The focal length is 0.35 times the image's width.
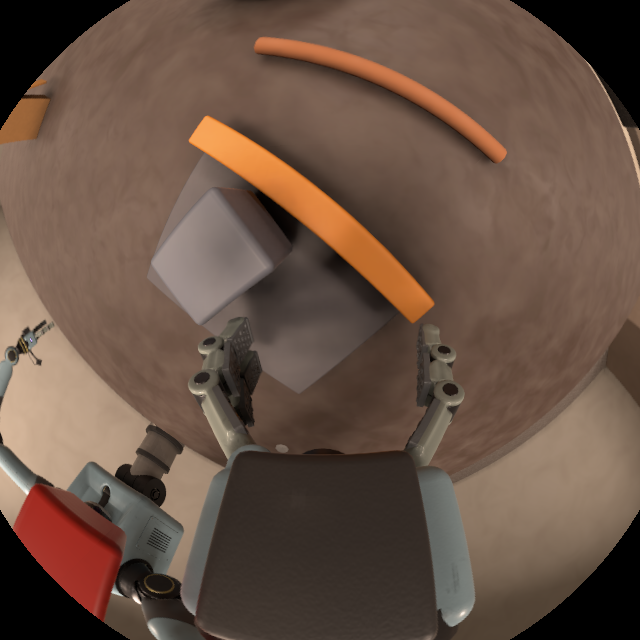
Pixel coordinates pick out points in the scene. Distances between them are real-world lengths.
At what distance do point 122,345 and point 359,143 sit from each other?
0.344 metres

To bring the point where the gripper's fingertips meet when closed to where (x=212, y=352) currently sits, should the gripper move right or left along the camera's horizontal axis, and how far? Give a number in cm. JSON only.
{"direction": "left", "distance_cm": 6.3}

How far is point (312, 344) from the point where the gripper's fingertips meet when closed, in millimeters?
31

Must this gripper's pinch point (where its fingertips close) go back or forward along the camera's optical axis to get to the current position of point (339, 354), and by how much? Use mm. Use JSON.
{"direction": "forward", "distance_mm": 30}

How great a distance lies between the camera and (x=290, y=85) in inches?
3.56

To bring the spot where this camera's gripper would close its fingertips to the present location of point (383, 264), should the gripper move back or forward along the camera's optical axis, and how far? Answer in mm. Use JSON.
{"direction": "back", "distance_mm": 30}

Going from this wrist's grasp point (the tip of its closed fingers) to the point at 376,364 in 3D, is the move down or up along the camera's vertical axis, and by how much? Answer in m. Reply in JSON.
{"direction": "down", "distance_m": 0.026}

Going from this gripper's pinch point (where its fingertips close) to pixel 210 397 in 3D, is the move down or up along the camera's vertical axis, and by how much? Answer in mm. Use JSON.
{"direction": "down", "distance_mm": 17}

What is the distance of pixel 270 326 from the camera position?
167 mm

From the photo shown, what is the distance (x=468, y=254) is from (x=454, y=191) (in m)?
0.048

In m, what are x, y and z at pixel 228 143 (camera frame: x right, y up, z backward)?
(-0.049, 0.095, -0.087)

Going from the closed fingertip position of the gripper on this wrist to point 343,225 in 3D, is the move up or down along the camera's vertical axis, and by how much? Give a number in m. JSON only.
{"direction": "up", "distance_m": 0.062}

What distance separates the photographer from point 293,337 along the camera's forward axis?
170mm

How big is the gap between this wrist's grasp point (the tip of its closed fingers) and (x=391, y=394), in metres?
0.109

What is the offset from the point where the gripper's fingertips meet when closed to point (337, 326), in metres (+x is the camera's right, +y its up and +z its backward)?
(0.004, 0.009, -0.018)

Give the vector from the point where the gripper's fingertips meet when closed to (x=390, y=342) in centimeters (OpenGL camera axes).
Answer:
(5.0, -0.5, -3.5)

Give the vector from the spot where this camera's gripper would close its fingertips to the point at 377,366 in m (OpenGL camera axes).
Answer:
(0.043, -0.028, -0.048)

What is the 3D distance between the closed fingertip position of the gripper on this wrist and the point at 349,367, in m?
0.061

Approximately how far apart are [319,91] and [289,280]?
137 millimetres

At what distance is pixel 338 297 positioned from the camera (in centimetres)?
15.2
